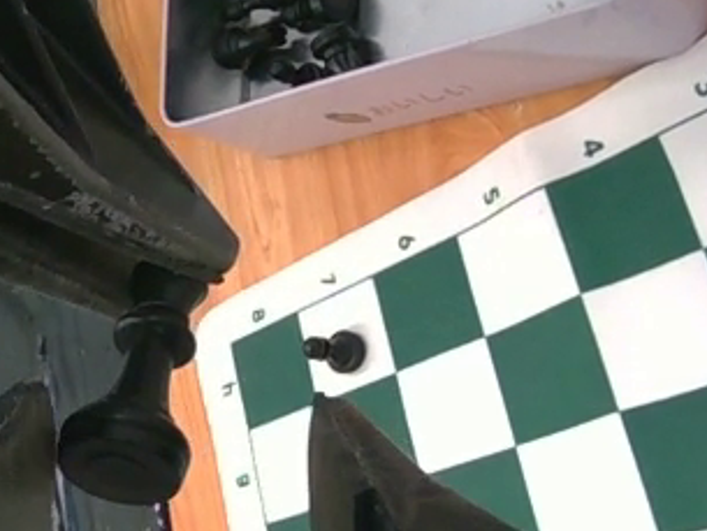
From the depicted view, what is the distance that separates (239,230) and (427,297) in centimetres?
10.1

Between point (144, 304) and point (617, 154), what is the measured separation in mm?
200

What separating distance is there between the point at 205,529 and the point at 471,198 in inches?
6.88

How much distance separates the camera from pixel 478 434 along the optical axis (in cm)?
33.0

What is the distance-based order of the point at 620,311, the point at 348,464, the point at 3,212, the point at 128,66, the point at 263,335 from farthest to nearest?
1. the point at 128,66
2. the point at 263,335
3. the point at 620,311
4. the point at 3,212
5. the point at 348,464

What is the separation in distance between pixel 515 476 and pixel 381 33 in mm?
172

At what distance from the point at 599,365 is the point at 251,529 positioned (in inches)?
6.08

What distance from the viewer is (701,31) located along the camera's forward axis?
0.999 feet

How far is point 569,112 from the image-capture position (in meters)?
0.33

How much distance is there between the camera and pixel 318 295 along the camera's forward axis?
0.38 meters

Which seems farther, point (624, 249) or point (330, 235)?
point (330, 235)

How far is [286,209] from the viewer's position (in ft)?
1.32

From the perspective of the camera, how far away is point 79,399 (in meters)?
0.47

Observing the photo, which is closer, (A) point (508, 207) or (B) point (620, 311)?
(B) point (620, 311)

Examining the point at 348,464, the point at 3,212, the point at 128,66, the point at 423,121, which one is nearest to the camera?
the point at 348,464

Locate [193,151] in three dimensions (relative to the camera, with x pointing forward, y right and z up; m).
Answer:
(0.442, -0.073, 0.051)

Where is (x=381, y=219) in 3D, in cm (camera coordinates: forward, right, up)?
(37.0, 0.9, 1.7)

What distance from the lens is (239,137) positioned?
1.257 feet

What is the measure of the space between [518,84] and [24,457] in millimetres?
246

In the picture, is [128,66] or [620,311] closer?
[620,311]

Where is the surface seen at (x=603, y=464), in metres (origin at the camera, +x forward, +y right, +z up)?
(0.303, 0.072, -0.059)

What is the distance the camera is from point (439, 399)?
0.34 m

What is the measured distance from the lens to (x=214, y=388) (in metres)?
0.41
